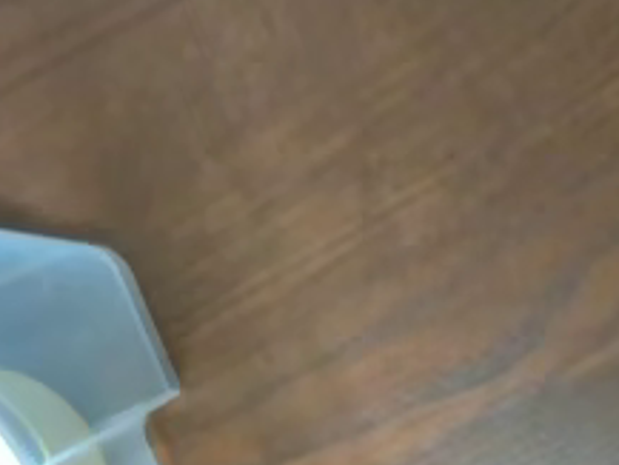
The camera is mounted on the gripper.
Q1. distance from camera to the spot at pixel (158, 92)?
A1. ~37.5 centimeters

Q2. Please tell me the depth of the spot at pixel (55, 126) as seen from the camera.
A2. ~39.0 centimeters

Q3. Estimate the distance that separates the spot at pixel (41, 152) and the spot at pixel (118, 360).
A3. ~8.6 centimeters

